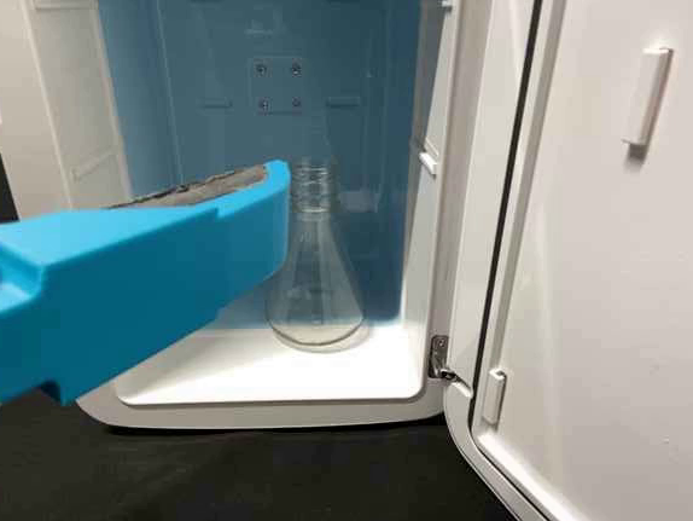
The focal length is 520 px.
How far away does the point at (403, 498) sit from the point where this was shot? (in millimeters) Roughly 337 mm.
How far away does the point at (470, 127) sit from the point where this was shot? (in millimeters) Roughly 298 mm.
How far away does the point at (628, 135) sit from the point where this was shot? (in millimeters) Roughly 221 mm.
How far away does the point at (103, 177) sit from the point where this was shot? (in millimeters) Roughly 334 mm.
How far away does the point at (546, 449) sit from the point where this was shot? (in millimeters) Roughly 297 mm.
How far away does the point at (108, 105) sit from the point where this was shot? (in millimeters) Roughly 336 mm.
